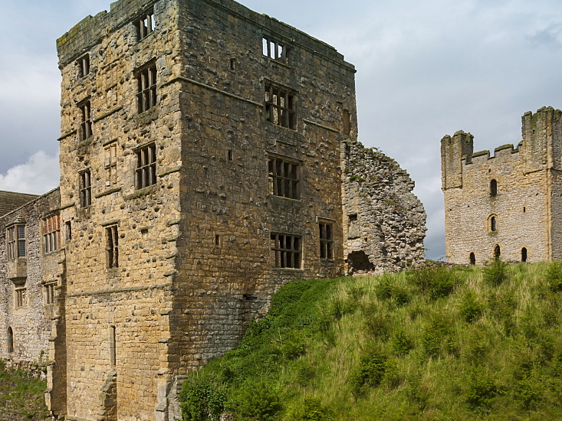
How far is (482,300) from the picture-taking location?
15.9m

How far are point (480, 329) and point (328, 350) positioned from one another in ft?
13.1

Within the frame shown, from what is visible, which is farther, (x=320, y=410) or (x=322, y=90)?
(x=322, y=90)

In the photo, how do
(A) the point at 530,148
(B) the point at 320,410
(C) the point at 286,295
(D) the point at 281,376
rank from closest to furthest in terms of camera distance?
(B) the point at 320,410, (D) the point at 281,376, (C) the point at 286,295, (A) the point at 530,148

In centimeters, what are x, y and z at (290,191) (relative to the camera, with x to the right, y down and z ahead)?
(34, -65, 2087)

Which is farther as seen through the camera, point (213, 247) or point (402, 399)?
point (213, 247)

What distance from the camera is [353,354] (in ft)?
51.9

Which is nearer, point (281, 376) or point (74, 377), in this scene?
point (281, 376)

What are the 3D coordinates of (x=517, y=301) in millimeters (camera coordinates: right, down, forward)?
(5884, 2262, 15373)

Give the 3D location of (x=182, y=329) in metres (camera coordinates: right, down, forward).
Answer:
(-2.75, 3.31, 16.85)

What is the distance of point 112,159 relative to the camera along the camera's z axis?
20.1 m

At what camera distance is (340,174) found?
74.9 feet

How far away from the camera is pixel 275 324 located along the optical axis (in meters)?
18.5

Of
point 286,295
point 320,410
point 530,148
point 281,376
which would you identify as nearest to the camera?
point 320,410

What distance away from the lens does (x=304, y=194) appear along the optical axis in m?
21.1

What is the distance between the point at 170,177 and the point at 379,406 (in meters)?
8.40

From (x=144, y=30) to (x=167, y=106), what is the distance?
3.25 metres

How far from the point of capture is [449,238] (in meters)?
42.7

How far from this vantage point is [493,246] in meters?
40.3

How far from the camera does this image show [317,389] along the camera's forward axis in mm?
15037

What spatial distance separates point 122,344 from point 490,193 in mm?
29369

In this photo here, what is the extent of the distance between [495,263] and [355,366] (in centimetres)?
513

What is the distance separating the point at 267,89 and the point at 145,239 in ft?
21.6
